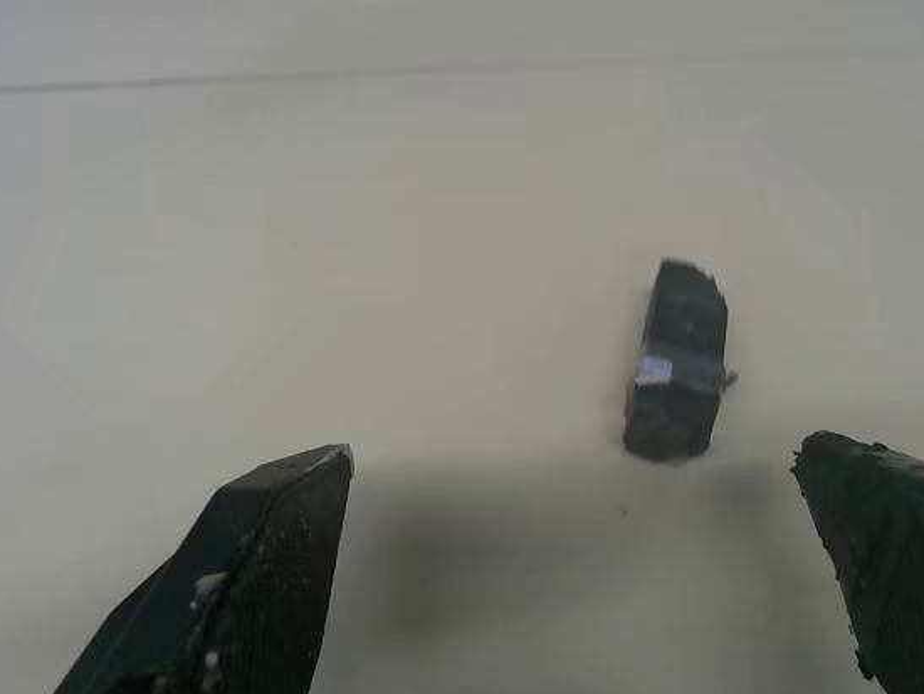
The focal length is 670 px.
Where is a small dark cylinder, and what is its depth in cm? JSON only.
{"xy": [676, 358], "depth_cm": 12.6}
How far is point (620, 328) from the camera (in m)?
0.149
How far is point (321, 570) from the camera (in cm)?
8.6
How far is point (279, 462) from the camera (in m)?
0.088
